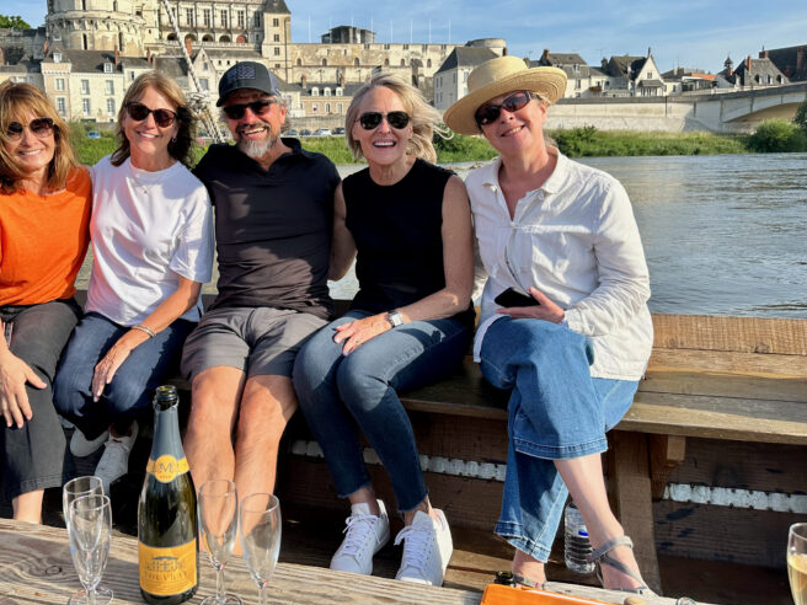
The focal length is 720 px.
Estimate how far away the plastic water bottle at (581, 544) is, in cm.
187.4
